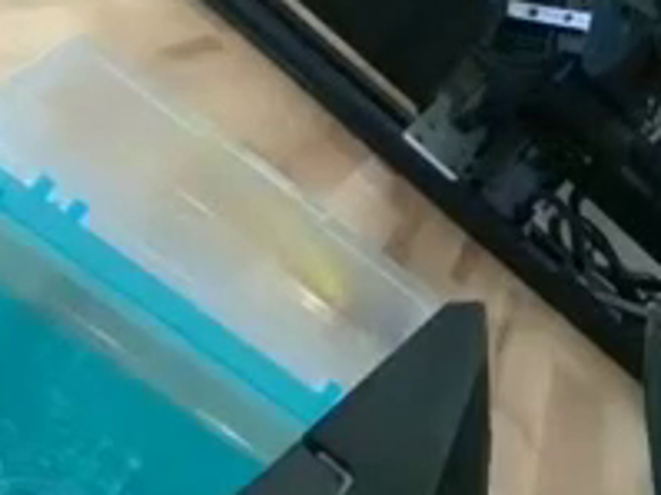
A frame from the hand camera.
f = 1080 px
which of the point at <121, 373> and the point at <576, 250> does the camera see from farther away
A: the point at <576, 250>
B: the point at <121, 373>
A
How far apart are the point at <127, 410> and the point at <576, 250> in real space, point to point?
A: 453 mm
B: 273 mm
A
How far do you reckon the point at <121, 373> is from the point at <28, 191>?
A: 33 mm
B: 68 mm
B
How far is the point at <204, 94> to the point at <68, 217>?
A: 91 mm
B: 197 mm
B
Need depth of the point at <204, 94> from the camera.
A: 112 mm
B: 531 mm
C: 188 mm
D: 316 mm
B
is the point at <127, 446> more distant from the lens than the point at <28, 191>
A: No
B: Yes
A
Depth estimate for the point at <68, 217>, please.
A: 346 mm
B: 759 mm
A
